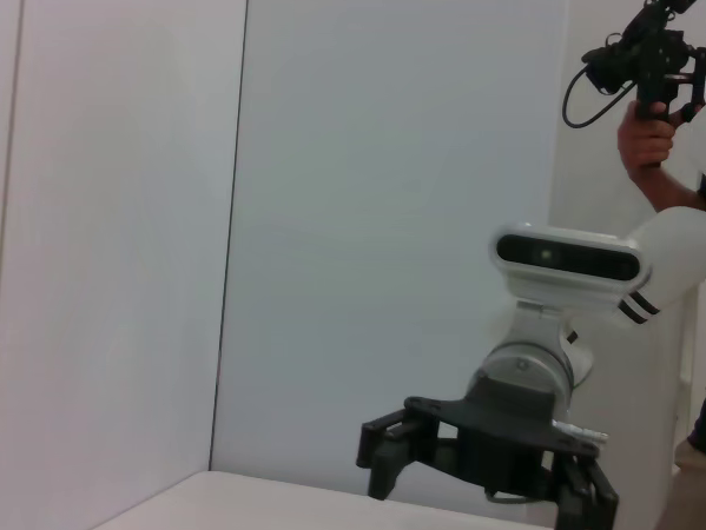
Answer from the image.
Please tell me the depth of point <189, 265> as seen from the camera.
30.5 in
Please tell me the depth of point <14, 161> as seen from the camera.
20.6 in
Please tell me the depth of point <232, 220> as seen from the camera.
33.6 in
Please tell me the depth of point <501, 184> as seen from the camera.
31.5 in
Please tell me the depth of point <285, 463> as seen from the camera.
33.1 in
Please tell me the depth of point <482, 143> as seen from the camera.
31.7 in
